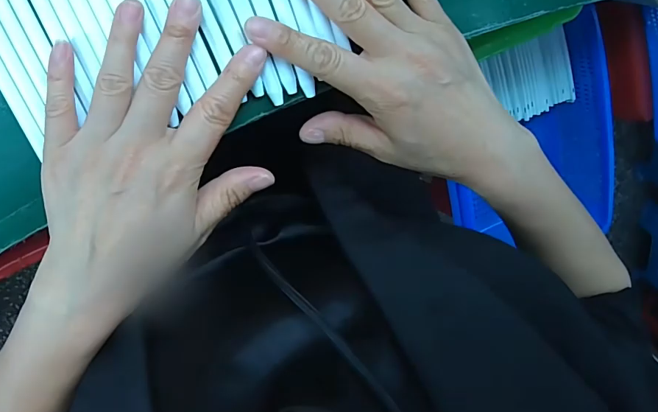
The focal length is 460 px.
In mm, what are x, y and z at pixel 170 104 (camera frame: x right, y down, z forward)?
(-79, -55, 223)

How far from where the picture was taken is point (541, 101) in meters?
0.67

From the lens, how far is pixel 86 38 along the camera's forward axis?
8.21 inches

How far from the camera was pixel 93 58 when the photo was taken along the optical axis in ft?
0.70

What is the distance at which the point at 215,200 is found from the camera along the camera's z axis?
0.25m

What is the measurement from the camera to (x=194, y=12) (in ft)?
0.70

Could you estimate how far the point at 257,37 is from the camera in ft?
0.76

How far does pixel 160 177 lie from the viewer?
0.720ft

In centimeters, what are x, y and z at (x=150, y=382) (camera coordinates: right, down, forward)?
(-8.4, 8.5, 19.3)

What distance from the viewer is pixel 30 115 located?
211 millimetres

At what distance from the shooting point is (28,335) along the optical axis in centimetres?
20.7

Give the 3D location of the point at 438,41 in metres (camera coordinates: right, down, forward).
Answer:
(0.069, -0.096, 0.252)

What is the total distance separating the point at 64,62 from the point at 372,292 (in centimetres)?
19.6
